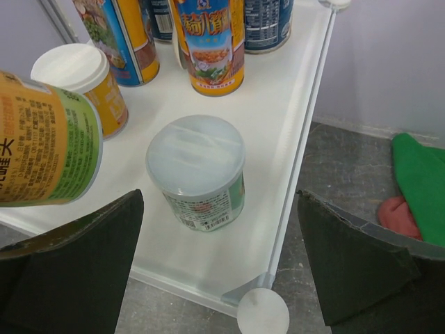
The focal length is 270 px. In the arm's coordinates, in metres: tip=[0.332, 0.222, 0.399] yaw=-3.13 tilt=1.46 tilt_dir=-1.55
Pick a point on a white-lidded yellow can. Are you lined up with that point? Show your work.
White-lidded yellow can: at (76, 76)
Going straight down, the gripper lands at: (227, 242)
Error right in the picture: about -0.121 m
Error up in the picture: about 0.120 m
Picture right, in the arm's axes = (cos(yaw), sin(yaw)) = (cos(-3.13), sin(-3.13)) = (-1.000, -0.012)
Picture up, in the arm's axes = (-sin(yaw), cos(yaw)) = (0.012, -1.000)
Move = error right * picture right + error up * picture up = -0.121 * (-1.000, -0.012) + 0.120 * (0.012, -1.000) = (0.122, -0.119) m
Goal = tip + move = (0.332, 0.222) + (0.122, -0.119) = (0.454, 0.103) m
Distance to move = sqrt(0.122^2 + (-0.119)^2) = 0.170 m
Lined up (within 0.02 m)? 0.170 >= 0.02, so no
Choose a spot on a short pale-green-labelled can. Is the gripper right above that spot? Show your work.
Short pale-green-labelled can: at (196, 170)
Going straight down, the gripper lands at: (227, 242)
Error right in the picture: about -0.016 m
Error up in the picture: about 0.026 m
Picture right, in the arm's axes = (cos(yaw), sin(yaw)) = (cos(-3.13), sin(-3.13)) = (-1.000, -0.012)
Picture up, in the arm's axes = (-sin(yaw), cos(yaw)) = (0.012, -1.000)
Move = error right * picture right + error up * picture up = -0.016 * (-1.000, -0.012) + 0.026 * (0.012, -1.000) = (0.016, -0.026) m
Goal = tip + move = (0.332, 0.222) + (0.016, -0.026) = (0.348, 0.196) m
Distance to move = sqrt(0.016^2 + (-0.026)^2) = 0.031 m
Lined up (within 0.02 m)? 0.031 >= 0.02, so no
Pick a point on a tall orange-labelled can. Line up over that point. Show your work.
Tall orange-labelled can: at (208, 42)
Going straight down, the gripper lands at: (227, 242)
Error right in the picture: about -0.011 m
Error up in the picture: about 0.163 m
Picture right, in the arm's axes = (cos(yaw), sin(yaw)) = (cos(-3.13), sin(-3.13)) = (-1.000, -0.012)
Picture up, in the arm's axes = (-sin(yaw), cos(yaw)) = (0.012, -1.000)
Move = error right * picture right + error up * picture up = -0.011 * (-1.000, -0.012) + 0.163 * (0.012, -1.000) = (0.013, -0.163) m
Goal = tip + move = (0.332, 0.222) + (0.013, -0.163) = (0.345, 0.059) m
Distance to move = sqrt(0.013^2 + (-0.163)^2) = 0.164 m
Already lined up (within 0.02 m)? 0.164 >= 0.02, so no
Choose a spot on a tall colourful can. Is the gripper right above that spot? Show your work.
Tall colourful can: at (115, 35)
Going straight down, the gripper lands at: (227, 242)
Error right in the picture: about -0.103 m
Error up in the picture: about 0.184 m
Picture right, in the arm's axes = (cos(yaw), sin(yaw)) = (cos(-3.13), sin(-3.13)) = (-1.000, -0.012)
Picture up, in the arm's axes = (-sin(yaw), cos(yaw)) = (0.012, -1.000)
Move = error right * picture right + error up * picture up = -0.103 * (-1.000, -0.012) + 0.184 * (0.012, -1.000) = (0.105, -0.183) m
Goal = tip + move = (0.332, 0.222) + (0.105, -0.183) = (0.437, 0.039) m
Distance to move = sqrt(0.105^2 + (-0.183)^2) = 0.211 m
Lined up (within 0.02 m)? 0.211 >= 0.02, so no
